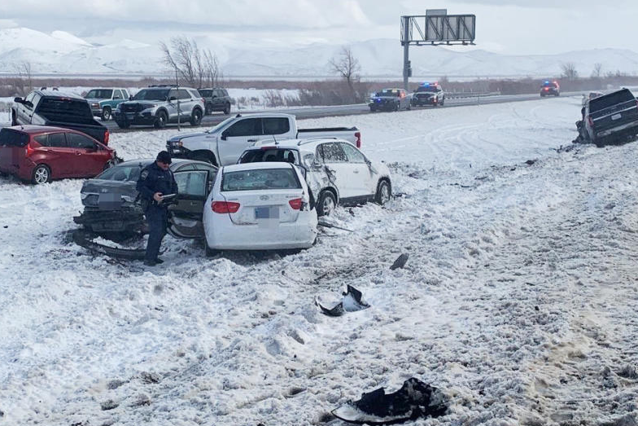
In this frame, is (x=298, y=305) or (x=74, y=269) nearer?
(x=298, y=305)

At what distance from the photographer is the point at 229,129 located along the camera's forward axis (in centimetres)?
2410

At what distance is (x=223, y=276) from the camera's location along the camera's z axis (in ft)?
40.5

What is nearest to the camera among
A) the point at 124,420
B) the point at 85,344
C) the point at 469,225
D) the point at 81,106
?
the point at 124,420

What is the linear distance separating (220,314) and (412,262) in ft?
9.74

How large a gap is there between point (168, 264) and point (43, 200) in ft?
26.0

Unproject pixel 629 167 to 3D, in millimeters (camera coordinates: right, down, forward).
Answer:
(7434, -1091, 20963)

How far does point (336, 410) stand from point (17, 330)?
5024 mm

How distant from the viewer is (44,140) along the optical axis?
2258cm

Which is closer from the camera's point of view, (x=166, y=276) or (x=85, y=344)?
(x=85, y=344)

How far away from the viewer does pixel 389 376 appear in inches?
296

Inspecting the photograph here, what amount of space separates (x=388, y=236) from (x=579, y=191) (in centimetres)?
542

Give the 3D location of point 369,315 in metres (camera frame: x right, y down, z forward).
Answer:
(0.57, 1.16, 9.91)

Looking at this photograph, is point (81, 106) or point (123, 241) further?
point (81, 106)

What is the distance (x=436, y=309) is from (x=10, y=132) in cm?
1615

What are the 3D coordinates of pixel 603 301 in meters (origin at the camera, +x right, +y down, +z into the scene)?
(3.01, 0.94, 9.29)

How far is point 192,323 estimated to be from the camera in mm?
10137

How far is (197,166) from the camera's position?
1552 cm

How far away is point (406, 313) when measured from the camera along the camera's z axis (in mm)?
9772

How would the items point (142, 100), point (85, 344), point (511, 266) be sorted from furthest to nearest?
1. point (142, 100)
2. point (511, 266)
3. point (85, 344)

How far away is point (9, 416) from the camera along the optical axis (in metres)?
7.68

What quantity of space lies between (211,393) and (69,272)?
5719 millimetres

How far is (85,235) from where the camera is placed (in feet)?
48.2
